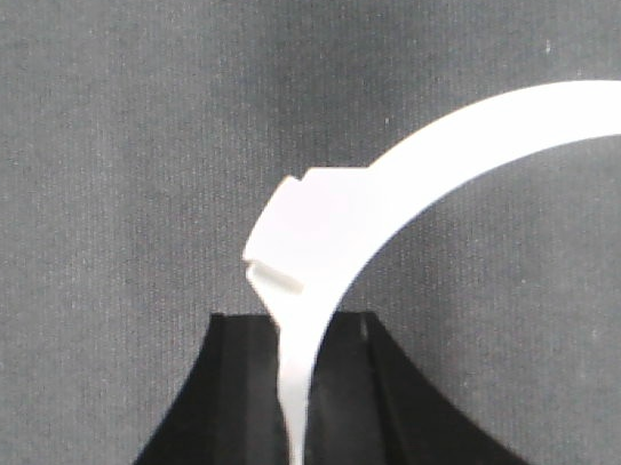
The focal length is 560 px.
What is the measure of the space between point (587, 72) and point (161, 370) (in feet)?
0.704

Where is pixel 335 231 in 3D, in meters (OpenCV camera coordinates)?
(0.004, 0.000, 0.098)

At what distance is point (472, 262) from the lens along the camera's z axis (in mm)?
235

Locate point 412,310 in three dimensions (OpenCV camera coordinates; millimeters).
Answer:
(42, 32, 238)

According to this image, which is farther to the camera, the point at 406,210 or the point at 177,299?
the point at 177,299

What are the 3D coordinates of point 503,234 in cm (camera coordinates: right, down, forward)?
(7.8, 0.1, 23.4)

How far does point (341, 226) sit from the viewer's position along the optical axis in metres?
0.097

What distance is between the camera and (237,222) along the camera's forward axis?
0.792 ft

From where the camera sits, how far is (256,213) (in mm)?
240

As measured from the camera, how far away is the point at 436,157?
9.7cm

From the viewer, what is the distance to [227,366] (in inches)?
3.91

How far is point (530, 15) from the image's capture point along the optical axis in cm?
22.9

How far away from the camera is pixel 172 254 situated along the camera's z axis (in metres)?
0.244

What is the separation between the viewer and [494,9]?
0.755ft

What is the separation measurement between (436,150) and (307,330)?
38 millimetres

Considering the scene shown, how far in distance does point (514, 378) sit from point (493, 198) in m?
0.073

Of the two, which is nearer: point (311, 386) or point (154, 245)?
point (311, 386)

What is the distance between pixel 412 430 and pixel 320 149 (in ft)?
0.558

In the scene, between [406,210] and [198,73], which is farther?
[198,73]

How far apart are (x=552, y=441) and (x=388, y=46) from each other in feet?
0.569

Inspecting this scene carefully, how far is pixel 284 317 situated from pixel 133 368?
17.0 cm
